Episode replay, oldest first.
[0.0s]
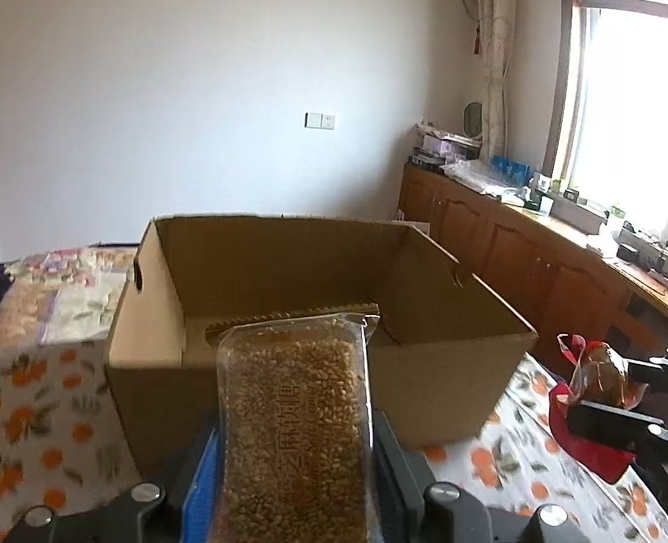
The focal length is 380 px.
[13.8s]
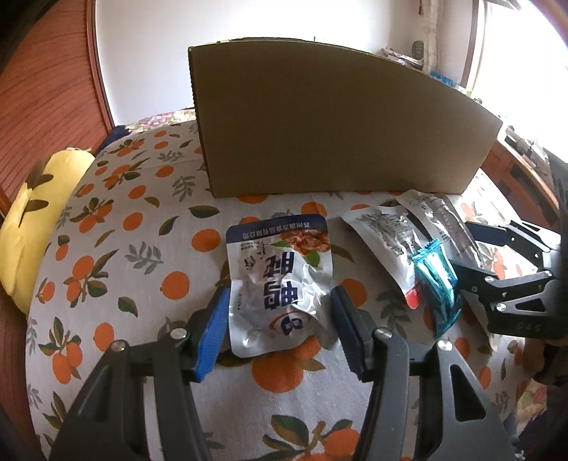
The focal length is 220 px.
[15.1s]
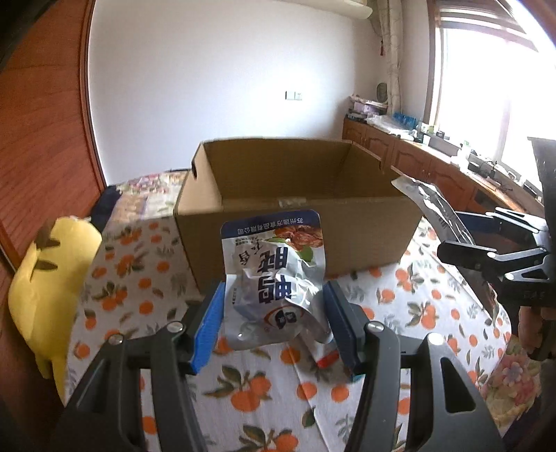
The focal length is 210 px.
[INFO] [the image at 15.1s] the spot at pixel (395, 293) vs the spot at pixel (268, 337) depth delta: 0.151 m
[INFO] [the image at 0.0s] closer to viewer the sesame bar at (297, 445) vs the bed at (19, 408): the sesame bar
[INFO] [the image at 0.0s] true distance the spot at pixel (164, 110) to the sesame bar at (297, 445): 1.943 m
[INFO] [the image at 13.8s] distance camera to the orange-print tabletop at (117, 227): 0.151 m
